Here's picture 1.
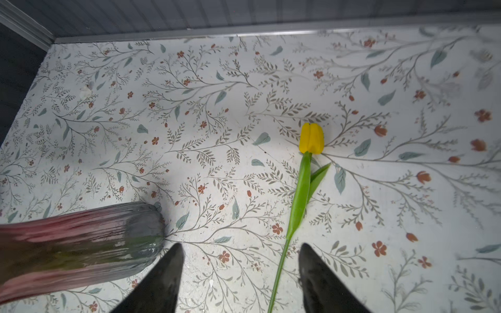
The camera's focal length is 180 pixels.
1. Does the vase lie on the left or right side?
left
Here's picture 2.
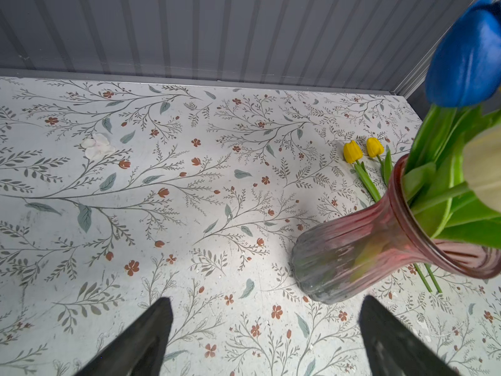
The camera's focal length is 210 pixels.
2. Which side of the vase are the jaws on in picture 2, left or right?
left
